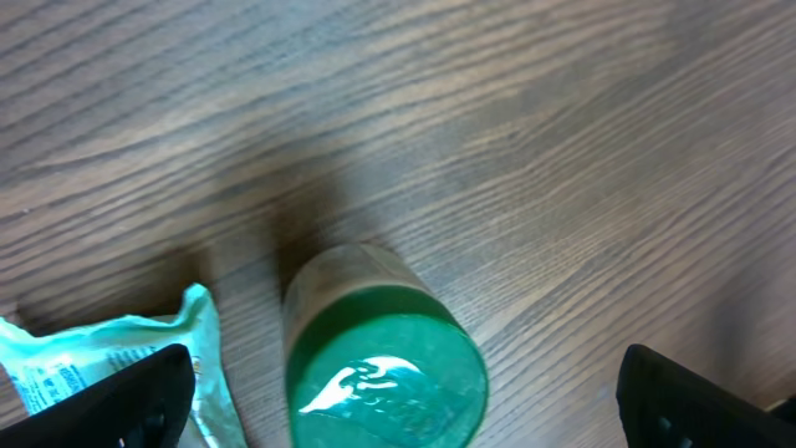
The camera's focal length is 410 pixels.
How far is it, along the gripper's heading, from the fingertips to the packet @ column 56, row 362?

Something like 4.1cm.

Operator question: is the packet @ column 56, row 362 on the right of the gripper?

no

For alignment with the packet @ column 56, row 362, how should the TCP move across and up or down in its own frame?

Move 12.7cm left and 4.0cm down.

